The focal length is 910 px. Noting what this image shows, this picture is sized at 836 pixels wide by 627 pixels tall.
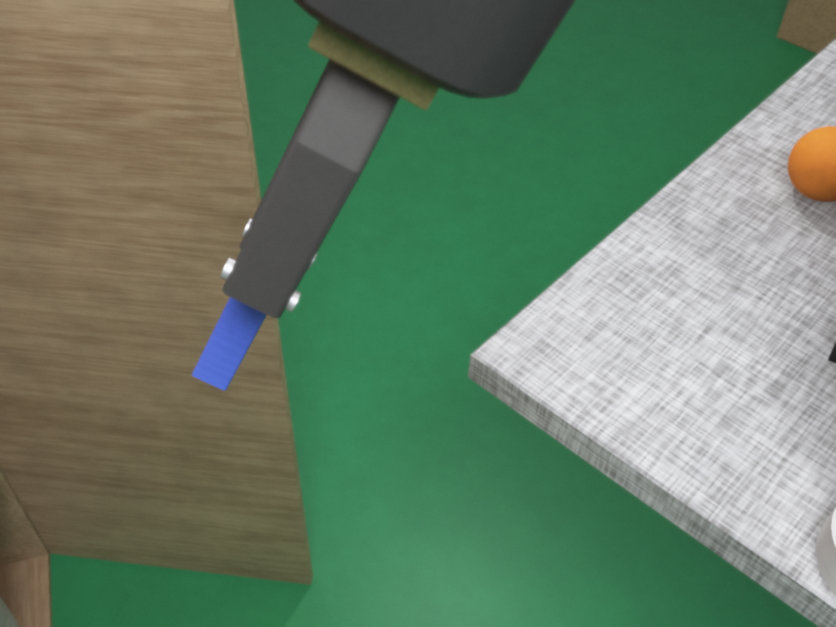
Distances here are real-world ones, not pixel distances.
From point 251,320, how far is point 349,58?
78mm

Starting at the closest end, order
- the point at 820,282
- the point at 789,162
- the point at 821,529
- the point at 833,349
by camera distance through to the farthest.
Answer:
the point at 821,529
the point at 833,349
the point at 820,282
the point at 789,162

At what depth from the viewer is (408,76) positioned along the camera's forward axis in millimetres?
151

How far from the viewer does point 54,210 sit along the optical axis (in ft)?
2.574

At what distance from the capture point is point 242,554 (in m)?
1.221

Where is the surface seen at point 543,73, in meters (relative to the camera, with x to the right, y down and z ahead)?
(0.291, -0.557, 2.127)

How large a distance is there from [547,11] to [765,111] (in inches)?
31.53

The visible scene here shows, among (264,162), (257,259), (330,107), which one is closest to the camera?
(330,107)

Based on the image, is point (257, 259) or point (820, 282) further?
point (820, 282)

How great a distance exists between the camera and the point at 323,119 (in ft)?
0.519

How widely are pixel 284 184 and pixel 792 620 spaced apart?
1286mm

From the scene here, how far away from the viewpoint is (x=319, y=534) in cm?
132.0

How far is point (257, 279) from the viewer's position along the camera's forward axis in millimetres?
182

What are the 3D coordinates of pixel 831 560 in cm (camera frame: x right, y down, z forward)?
(24.0, 14.3, 53.1)

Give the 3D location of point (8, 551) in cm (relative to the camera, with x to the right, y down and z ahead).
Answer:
(-55.7, 32.4, 124.5)

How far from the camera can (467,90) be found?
5.79 inches

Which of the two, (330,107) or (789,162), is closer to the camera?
(330,107)

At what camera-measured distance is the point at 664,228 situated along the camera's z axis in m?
0.752

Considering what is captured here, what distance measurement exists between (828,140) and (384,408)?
0.877 m

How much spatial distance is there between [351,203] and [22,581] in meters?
0.904

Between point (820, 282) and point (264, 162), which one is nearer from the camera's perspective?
point (820, 282)

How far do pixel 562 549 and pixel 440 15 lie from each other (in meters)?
1.251

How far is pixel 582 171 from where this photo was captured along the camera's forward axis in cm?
188.8
